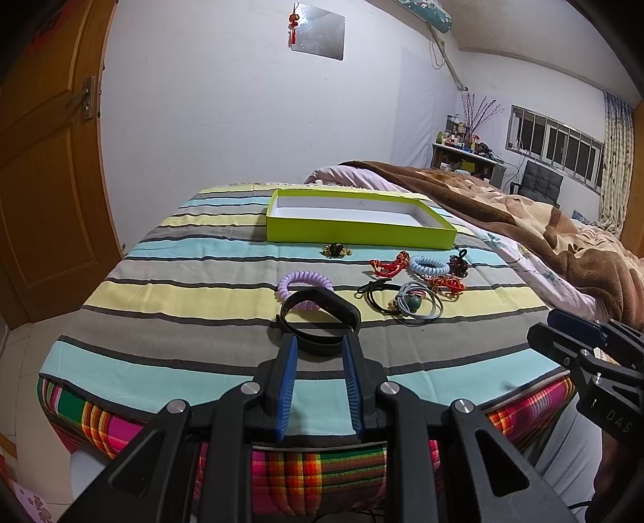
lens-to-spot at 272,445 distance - 11.4 centimetres
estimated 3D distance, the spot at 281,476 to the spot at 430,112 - 269.1 centimetres
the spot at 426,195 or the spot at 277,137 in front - the spot at 426,195
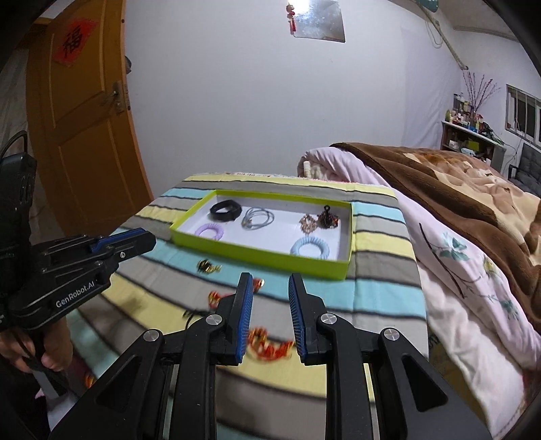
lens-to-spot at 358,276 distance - 24.7 centimetres
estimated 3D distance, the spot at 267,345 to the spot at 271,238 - 17.4 centimetres
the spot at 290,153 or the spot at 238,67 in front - the spot at 238,67
